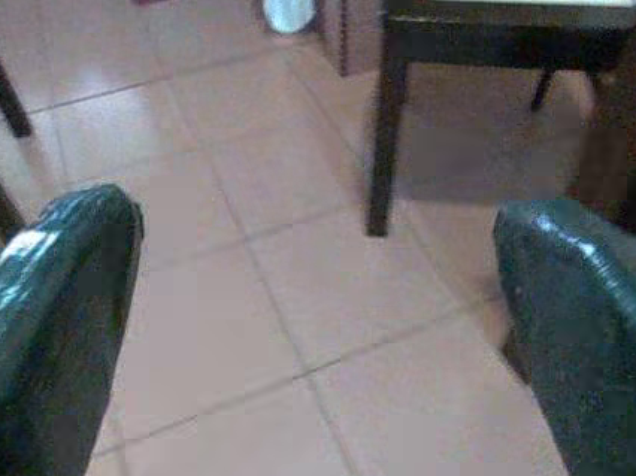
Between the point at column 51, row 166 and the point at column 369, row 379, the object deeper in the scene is the point at column 51, row 166.
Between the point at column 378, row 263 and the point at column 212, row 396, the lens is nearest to the point at column 212, row 396.
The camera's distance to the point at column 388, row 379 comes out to 86.9 centimetres.
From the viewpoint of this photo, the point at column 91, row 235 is 7.9 centimetres away.
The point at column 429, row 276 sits 97.1 centimetres from the camera.
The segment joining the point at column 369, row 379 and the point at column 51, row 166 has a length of 74.4 centimetres.
